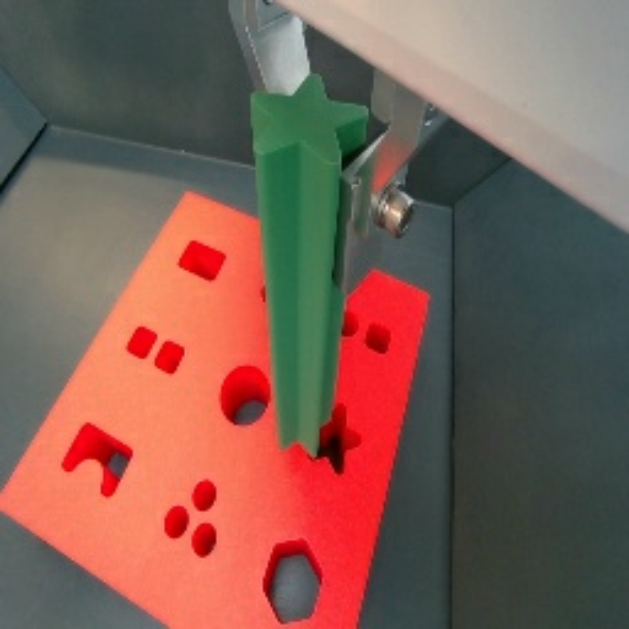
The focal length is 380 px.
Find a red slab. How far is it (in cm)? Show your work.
Pixel: (200, 517)
Edges: (79, 365), (384, 496)
Size in pixels = sqrt((384 - 79)^2 + (496 - 365)^2) = 332 px
Physical size: about 22.8 cm
Depth = focal length * physical size / size in pixels = 380 * 22.8 / 332 = 26.1 cm
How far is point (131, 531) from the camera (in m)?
0.235
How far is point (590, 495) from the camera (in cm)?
22.4
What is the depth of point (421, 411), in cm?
32.2
